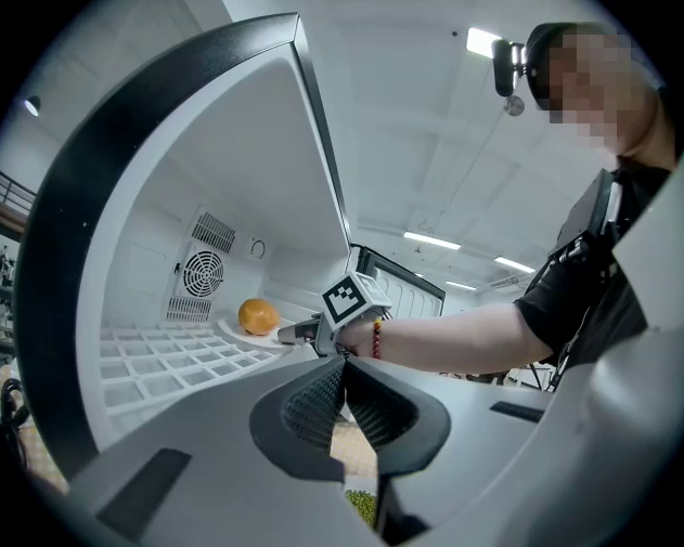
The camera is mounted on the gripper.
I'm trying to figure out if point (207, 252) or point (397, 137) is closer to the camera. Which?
Point (207, 252)
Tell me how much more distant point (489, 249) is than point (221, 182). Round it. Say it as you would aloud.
Three hundred forty-three centimetres
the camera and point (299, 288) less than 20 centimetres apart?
No
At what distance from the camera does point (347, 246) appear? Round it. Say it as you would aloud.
Thirty-six centimetres
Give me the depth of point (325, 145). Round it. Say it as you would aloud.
Fourteen centimetres
